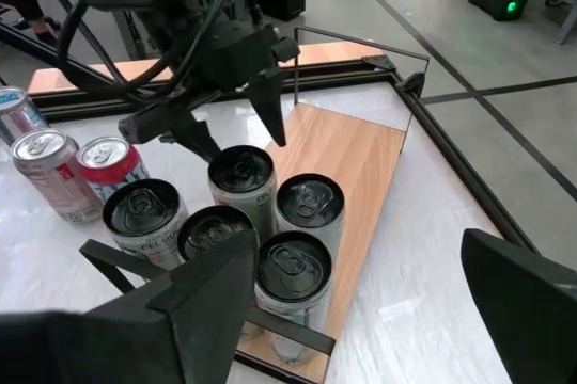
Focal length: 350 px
Quick one: lateral offset from the jaws to the black-topped can located at (144, 208)? Round it. 15cm to the left, more or less.
left or right of the jaws: the silver can located at (45, 148) Left, I think.
What's the approach-axis offset to the silver can located at (45, 148) from the fingertips? Round it. About 29cm along the axis.
